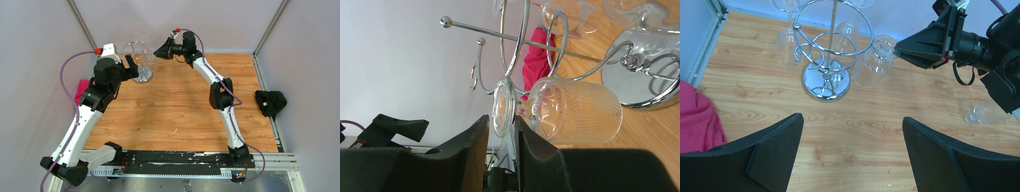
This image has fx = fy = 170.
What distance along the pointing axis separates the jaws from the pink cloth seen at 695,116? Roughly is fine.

122 millimeters.

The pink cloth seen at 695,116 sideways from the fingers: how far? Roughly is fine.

347 millimeters to the left.

